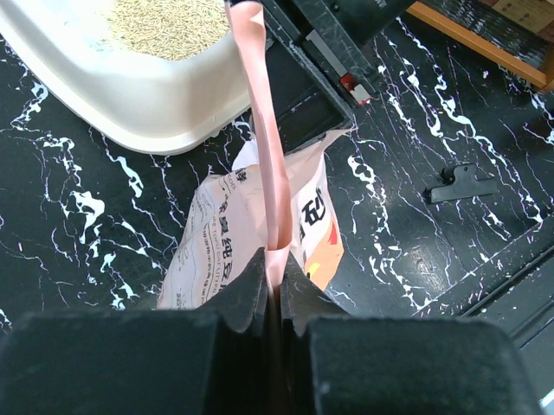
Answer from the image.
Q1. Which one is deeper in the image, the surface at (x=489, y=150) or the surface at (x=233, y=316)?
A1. the surface at (x=489, y=150)

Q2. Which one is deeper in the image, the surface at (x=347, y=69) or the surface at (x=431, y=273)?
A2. the surface at (x=431, y=273)

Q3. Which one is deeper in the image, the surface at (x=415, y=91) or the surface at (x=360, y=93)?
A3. the surface at (x=415, y=91)

